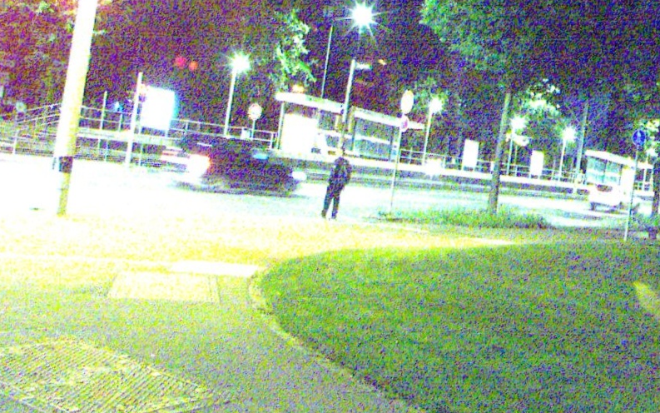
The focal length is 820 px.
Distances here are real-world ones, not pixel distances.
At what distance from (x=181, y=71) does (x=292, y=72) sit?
9726mm

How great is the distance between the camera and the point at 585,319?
241 inches

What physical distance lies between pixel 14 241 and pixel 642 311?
24.9 feet

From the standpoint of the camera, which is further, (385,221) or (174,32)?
(174,32)

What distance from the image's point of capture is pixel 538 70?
2295 centimetres

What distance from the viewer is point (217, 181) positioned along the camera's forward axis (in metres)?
24.7

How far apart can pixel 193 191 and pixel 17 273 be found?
52.4 ft

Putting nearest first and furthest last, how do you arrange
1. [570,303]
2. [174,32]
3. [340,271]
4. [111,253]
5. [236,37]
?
[570,303] → [340,271] → [111,253] → [236,37] → [174,32]

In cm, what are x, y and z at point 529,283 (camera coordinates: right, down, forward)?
(181, 68, 729)

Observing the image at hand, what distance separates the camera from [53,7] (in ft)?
161

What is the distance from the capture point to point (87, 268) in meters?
9.16

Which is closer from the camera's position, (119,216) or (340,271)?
(340,271)

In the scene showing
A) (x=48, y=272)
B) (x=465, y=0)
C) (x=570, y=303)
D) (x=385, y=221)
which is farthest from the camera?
(x=465, y=0)

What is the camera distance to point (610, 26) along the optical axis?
73.3 feet

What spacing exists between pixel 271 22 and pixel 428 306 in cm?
5445

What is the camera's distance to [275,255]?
11.4m

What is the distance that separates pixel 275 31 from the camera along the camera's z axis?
57168mm

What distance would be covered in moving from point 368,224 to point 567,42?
7805 millimetres

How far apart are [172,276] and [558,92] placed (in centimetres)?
2053

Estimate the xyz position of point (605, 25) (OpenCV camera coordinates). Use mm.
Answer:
(7935, -5046, 22667)

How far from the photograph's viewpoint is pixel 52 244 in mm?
10610

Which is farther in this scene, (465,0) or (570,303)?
(465,0)

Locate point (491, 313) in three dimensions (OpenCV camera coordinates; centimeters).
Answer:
(130, 83, 655)
